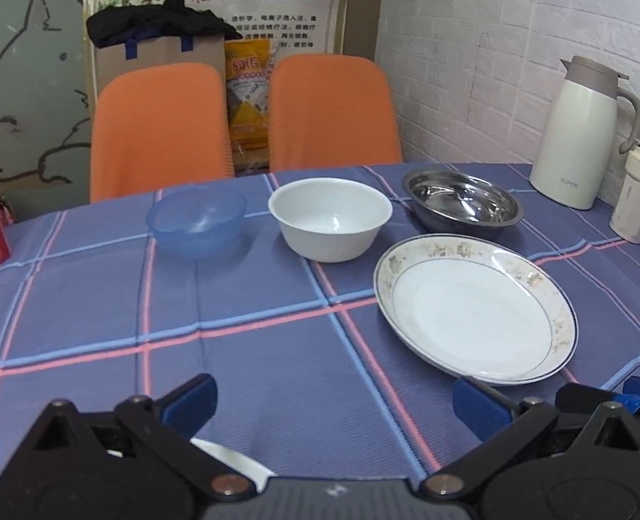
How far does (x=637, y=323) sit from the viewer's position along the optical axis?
27.9 cm

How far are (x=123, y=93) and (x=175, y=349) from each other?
0.770 metres

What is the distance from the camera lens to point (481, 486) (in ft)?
0.180

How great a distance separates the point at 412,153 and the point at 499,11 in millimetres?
582

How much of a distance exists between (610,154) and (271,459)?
0.661 metres

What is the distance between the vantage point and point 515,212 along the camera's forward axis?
36.8 cm

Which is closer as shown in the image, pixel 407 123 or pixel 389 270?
pixel 389 270

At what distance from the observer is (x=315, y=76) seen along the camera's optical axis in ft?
2.875

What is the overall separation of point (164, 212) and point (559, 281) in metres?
0.421

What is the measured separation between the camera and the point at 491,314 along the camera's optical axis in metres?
0.286

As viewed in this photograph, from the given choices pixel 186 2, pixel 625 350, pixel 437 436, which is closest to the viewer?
pixel 437 436

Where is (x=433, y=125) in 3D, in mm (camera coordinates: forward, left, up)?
(1027, -339, 418)

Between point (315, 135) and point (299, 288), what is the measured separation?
0.697 meters

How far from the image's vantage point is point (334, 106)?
912mm

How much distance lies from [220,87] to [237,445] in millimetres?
806

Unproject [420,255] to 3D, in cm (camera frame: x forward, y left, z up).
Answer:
(32.6, -9.2, 0.5)

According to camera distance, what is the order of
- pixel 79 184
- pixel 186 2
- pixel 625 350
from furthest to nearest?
pixel 79 184 → pixel 186 2 → pixel 625 350

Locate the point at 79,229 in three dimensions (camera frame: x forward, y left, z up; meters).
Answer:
(0.381, 0.299, 0.043)

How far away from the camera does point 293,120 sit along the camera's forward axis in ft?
2.902

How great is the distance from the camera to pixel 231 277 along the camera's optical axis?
317 mm

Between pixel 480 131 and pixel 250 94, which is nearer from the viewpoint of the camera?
pixel 480 131

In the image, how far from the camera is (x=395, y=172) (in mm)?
533
